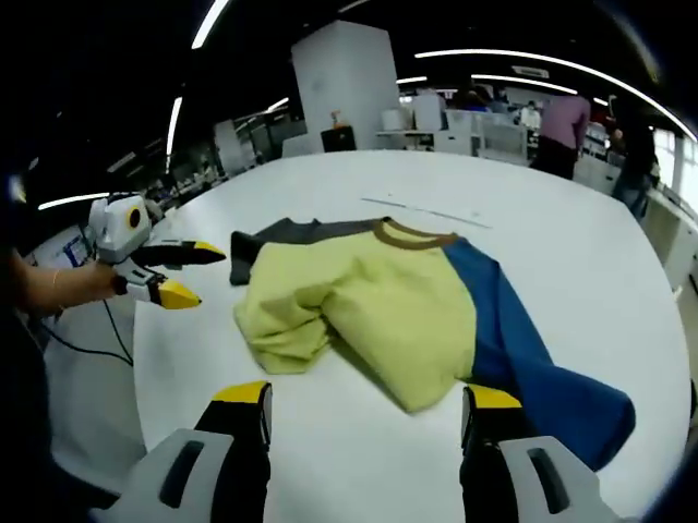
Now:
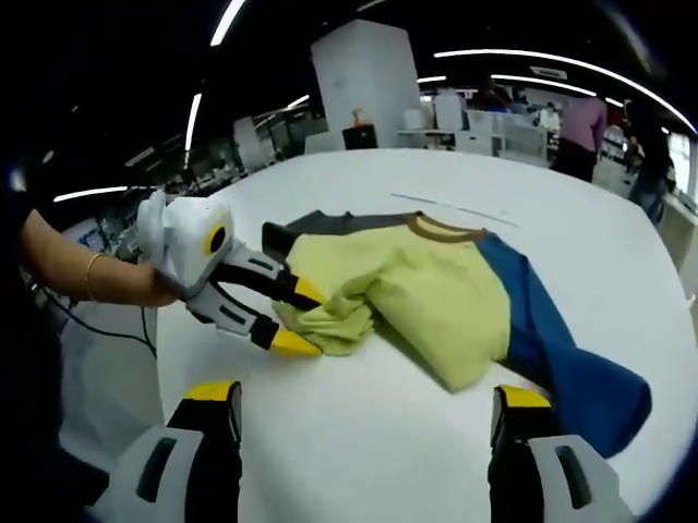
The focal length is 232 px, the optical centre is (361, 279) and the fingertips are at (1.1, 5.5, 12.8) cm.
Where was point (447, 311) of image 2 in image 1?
[405, 327]
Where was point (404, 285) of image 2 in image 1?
[361, 300]
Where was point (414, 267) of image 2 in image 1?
[375, 278]
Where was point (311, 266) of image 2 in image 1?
[271, 276]
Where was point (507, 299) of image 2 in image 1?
[474, 310]
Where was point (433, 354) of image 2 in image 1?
[390, 373]
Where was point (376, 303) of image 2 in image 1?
[331, 318]
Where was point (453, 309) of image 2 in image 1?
[411, 325]
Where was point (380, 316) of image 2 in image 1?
[335, 332]
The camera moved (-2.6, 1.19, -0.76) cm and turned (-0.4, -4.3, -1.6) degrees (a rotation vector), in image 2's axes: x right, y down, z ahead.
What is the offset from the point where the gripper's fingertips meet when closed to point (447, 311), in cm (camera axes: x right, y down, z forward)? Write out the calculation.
Same point in image 1: (405, 327)
Lens distortion: too large to triangulate
Estimated depth ≈ 19.1 cm
Right of the camera ≈ 7.5 cm
Down from the camera ≈ 2.7 cm
Offset = (right, down, depth) − fingertips = (7.5, 2.7, 19.1) − (1.1, 5.5, 12.8) = (6.4, -2.8, 6.3) cm
Between the fingers? no
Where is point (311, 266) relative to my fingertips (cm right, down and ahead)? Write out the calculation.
Same point in image 1: (271, 276)
Lens distortion: too large to triangulate
Estimated depth ≈ 27.7 cm
Right of the camera = (x − centre x) × depth ÷ focal length = (311 − 361) × 27.7 ÷ 232 = -6.0 cm
Down from the camera = (y − centre y) × depth ÷ focal length = (266 − 279) × 27.7 ÷ 232 = -1.6 cm
Offset = (right, down, depth) − fingertips = (-6.0, -1.6, 27.7) − (1.1, 5.5, 12.8) = (-7.1, -7.1, 14.9) cm
Between the fingers? no
